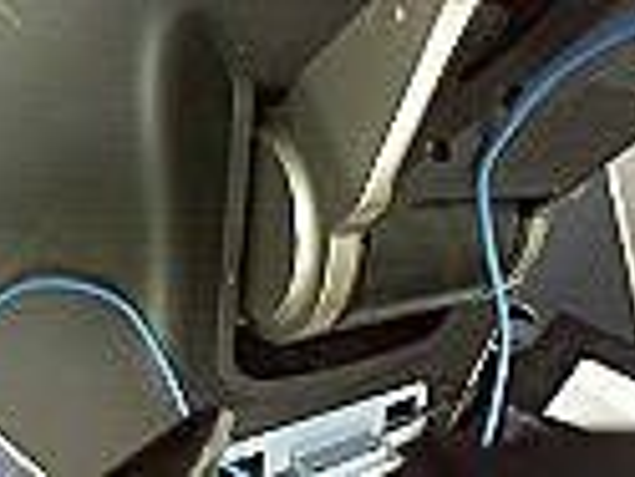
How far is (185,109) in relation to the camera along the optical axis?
0.748 feet

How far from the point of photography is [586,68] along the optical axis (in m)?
0.146

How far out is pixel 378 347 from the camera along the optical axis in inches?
13.54

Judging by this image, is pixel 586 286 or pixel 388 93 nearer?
pixel 388 93

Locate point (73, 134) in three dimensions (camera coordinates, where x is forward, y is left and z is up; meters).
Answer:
(0.212, 0.118, 0.051)

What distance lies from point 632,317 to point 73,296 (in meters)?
2.015

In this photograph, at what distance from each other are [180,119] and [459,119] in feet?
0.451

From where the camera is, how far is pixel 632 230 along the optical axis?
4.657ft

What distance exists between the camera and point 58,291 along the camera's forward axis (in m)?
0.217

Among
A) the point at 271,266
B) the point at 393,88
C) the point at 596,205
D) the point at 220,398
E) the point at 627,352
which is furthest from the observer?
the point at 596,205

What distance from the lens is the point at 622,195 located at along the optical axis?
132.8cm

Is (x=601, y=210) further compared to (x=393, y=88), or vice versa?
(x=601, y=210)

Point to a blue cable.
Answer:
(485, 190)

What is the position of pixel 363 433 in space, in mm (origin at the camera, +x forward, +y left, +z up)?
(366, -36, -158)

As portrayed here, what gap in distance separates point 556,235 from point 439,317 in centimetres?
100.4

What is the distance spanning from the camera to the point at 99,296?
0.230 meters

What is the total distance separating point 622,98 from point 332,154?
108 mm

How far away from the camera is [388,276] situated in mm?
225
